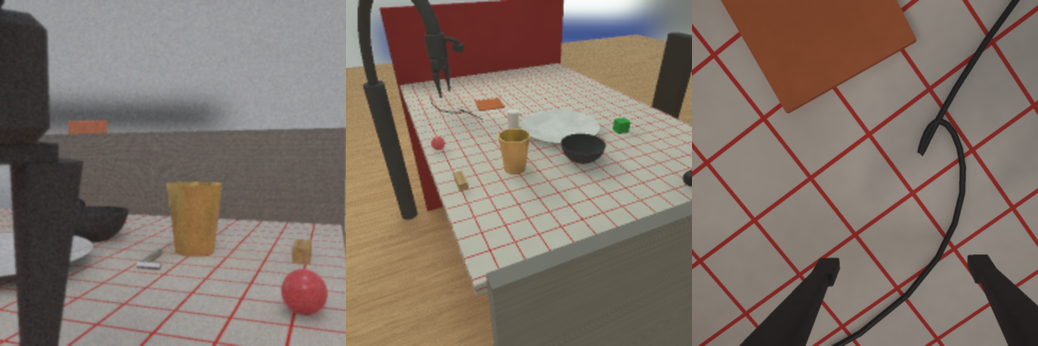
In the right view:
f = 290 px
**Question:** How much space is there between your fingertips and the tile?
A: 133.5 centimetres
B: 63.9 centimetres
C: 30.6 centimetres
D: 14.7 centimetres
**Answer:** D

